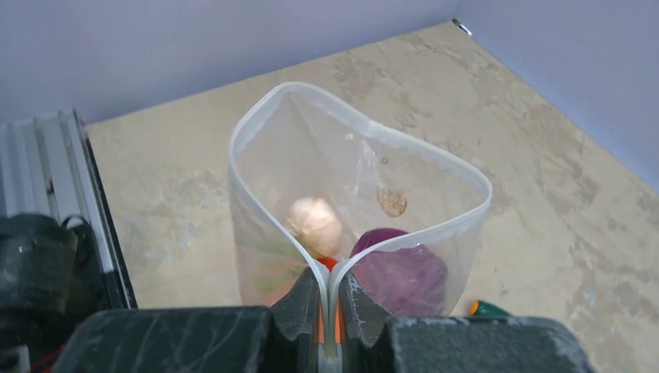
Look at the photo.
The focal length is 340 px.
farther from viewpoint the spot at x=311, y=56 vs the spot at x=179, y=15 = the spot at x=311, y=56
the spot at x=629, y=38 camera depth = 49 cm
front-most of the spot at x=630, y=183, the spot at x=65, y=267 = the spot at x=65, y=267
sensor-to-spot at x=633, y=192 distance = 51 cm
